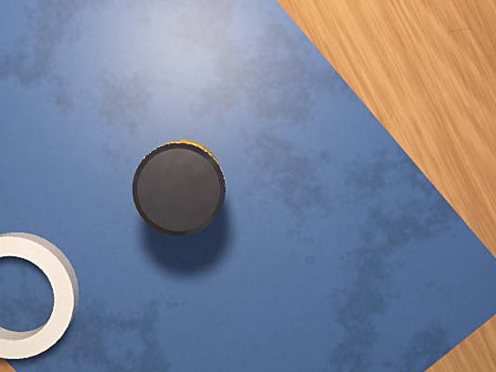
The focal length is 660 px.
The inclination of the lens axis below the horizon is 84°.
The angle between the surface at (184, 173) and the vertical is 90°.
